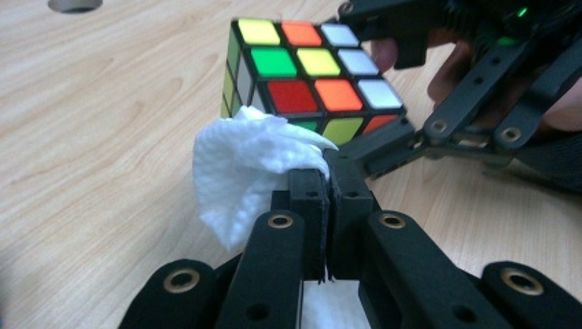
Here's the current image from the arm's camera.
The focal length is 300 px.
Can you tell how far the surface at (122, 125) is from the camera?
22 cm
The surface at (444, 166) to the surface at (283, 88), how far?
19 cm
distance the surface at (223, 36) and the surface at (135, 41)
8 cm
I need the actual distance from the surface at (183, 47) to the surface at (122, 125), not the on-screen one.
11 cm
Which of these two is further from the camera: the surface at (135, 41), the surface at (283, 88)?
The surface at (135, 41)
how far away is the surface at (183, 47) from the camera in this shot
29 cm
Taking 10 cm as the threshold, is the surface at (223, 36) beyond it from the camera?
Yes
